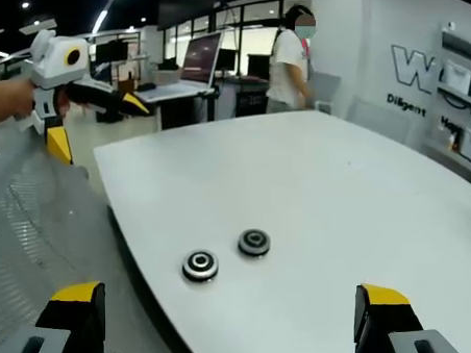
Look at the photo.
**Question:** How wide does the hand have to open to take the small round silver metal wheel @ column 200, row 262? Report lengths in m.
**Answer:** about 0.041 meters

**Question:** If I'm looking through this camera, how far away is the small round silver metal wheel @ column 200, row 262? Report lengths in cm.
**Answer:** about 24.4 centimeters

